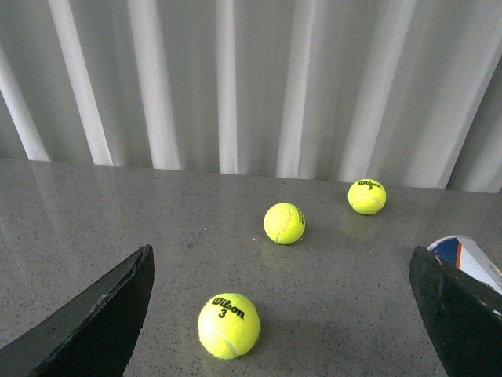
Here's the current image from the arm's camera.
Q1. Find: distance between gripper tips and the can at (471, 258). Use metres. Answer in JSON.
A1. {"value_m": 0.320}

